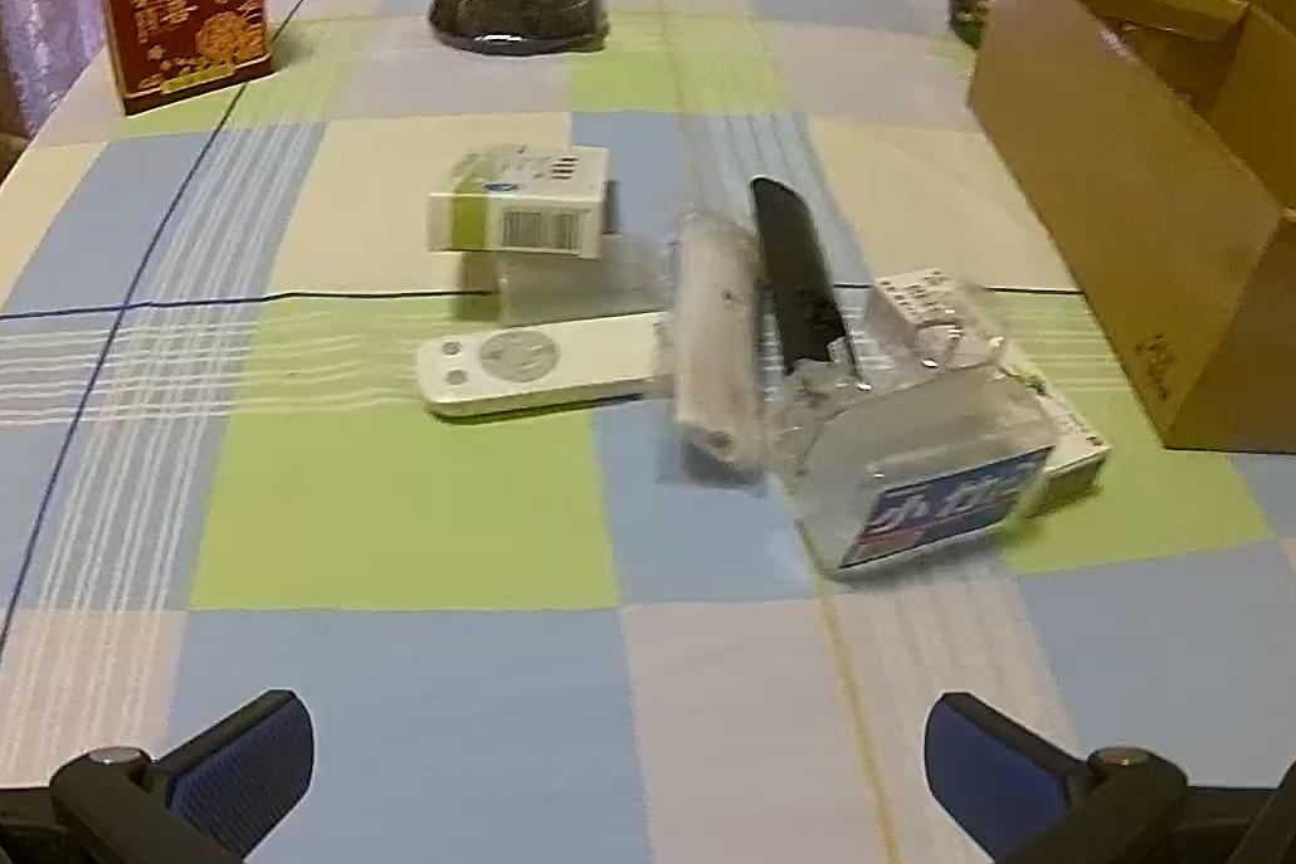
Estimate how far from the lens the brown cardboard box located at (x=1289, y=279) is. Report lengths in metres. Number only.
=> 0.300
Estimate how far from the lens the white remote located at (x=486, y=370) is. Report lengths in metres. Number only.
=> 0.358
